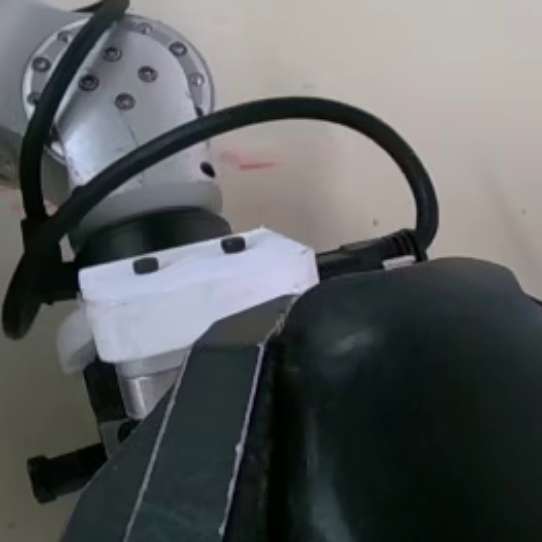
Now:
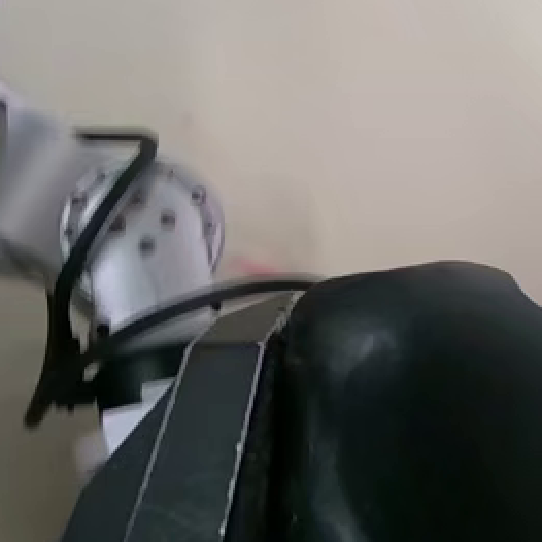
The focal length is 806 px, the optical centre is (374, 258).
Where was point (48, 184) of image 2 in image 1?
[3, 49]
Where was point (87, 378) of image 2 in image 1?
[66, 257]
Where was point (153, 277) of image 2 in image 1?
[131, 140]
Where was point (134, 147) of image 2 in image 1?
[97, 11]
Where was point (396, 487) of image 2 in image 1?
on the gripper
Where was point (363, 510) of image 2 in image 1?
on the gripper
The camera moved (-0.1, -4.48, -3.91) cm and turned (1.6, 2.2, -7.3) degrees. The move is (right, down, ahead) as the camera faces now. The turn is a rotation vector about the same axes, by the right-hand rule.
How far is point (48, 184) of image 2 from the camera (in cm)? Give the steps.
In image 1: (3, 49)
Lens distortion: small
Without the rotation = (3, 49) rotated by (-1.6, -2.2, 7.3) degrees = (-3, 22)
Shift in y = 22 - 184 = -162 px
Pixels from centre = 22 - 258 = -236 px
Depth = (focal length * move down - pixels from centre * move ahead) / shift = (806 * (-4.48) - (-236) * (-3.91)) / (-162) = (-3610.88 - 922.76) / (-162) = -4533.64 / (-162) = 28.0 cm
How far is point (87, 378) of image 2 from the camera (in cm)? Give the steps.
In image 1: (66, 257)
Lens distortion: small
Without the rotation = (66, 257) rotated by (-1.6, -2.2, 7.3) degrees = (31, 238)
Shift in y = 238 - 378 = -140 px
Pixels from centre = 238 - 258 = -20 px
Depth = (focal length * move down - pixels from centre * move ahead) / shift = (806 * (-4.48) - (-20) * (-3.91)) / (-140) = (-3610.88 - 78.2) / (-140) = -3689.08 / (-140) = 26.4 cm
